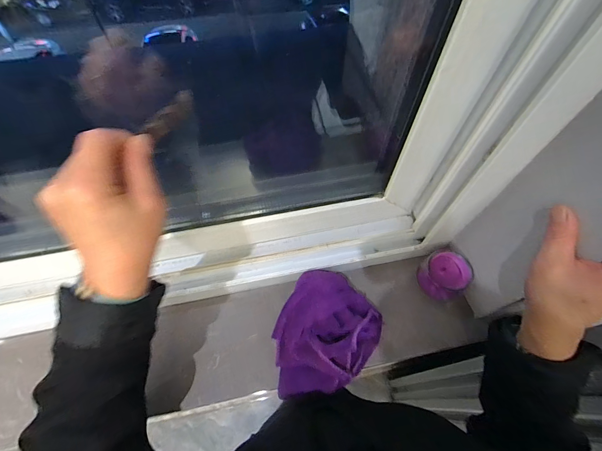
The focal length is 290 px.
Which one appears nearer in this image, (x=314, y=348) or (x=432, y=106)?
(x=432, y=106)

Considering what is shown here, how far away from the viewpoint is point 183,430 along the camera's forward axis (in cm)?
112.0

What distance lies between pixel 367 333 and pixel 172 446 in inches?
46.09

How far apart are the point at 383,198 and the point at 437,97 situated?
16.0 centimetres

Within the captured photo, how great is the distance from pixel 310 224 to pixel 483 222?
0.744ft

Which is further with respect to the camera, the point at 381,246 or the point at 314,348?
the point at 381,246

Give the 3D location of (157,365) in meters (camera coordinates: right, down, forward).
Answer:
(-0.180, 0.175, 0.362)

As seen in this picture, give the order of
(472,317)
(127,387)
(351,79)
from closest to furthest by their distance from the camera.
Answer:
1. (127,387)
2. (472,317)
3. (351,79)

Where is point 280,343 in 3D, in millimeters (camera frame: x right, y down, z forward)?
(-24, 144, 352)

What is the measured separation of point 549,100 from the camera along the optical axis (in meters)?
0.245

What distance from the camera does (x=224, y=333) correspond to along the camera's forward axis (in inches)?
15.28

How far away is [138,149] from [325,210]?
27.1 centimetres

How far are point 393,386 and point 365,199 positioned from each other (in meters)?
1.130

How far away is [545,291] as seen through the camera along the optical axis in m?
0.247

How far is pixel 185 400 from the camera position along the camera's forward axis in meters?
0.348

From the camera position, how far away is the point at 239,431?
47.03 inches

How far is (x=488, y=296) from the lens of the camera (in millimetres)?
359

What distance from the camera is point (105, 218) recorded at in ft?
0.619

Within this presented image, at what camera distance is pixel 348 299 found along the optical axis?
37.2 cm

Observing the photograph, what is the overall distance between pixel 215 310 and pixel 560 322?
375 mm

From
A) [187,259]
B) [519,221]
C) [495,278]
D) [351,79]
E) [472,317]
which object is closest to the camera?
[519,221]

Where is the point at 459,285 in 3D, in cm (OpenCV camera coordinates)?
(20.2, 7.6, 36.8)

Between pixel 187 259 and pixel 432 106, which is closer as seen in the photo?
pixel 432 106
